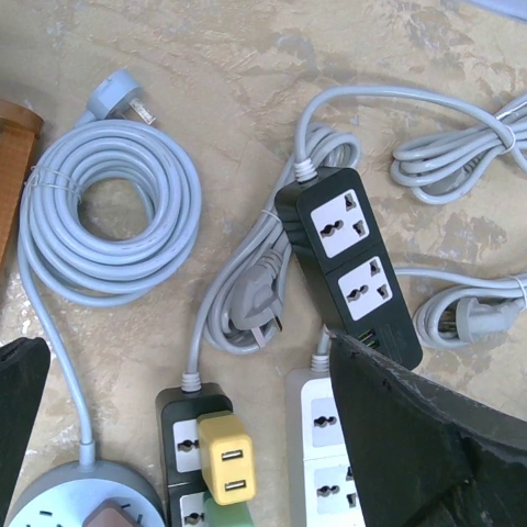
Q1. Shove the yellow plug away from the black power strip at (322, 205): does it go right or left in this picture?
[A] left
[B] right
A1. [A]

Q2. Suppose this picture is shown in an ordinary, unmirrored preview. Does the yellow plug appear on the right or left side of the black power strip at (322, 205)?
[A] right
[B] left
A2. [B]

